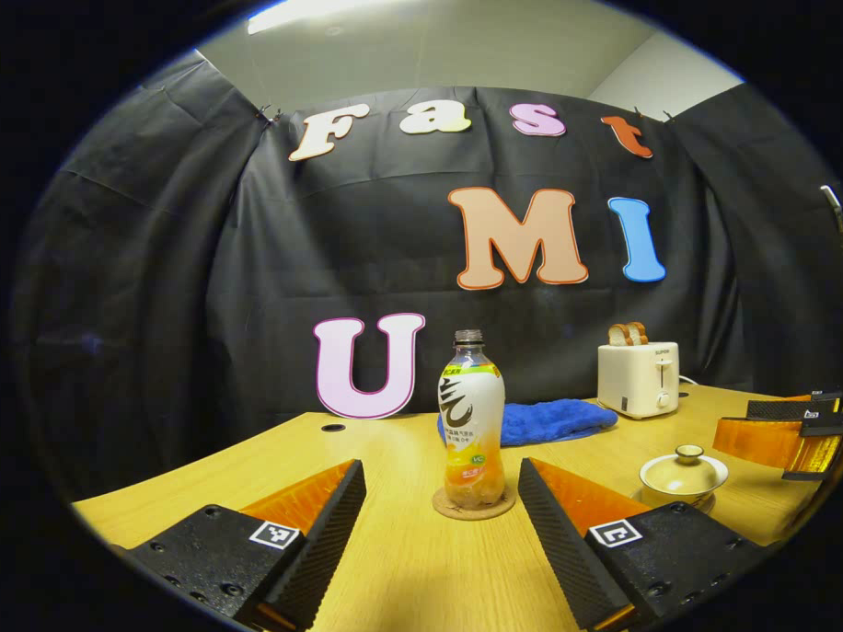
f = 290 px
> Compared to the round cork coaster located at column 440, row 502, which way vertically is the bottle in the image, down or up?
Up
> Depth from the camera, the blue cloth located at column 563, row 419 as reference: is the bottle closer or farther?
Closer
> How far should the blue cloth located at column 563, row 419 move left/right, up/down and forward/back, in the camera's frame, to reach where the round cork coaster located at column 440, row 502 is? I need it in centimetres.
21.1 cm to the left, 3.5 cm down and 19.0 cm back
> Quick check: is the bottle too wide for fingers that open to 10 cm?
No
